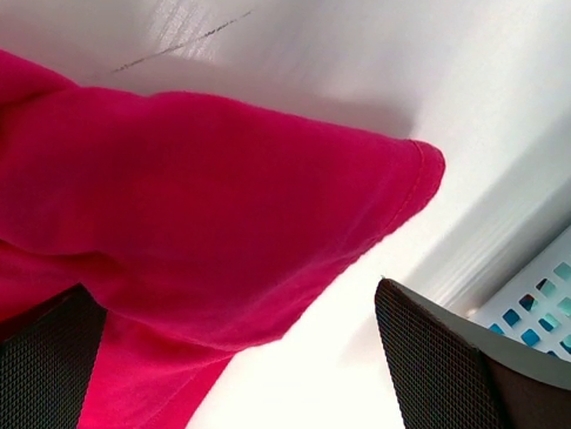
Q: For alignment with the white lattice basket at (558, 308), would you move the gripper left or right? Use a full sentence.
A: Relative to my fingers, the white lattice basket at (558, 308) is on my right.
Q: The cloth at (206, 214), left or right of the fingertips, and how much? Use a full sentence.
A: The TCP must translate sideways to align with the cloth at (206, 214), by 0.8 centimeters left.
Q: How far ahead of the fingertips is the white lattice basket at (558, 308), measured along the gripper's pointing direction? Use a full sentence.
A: The approach depth from the fingertips to the white lattice basket at (558, 308) is about 2.1 centimeters.
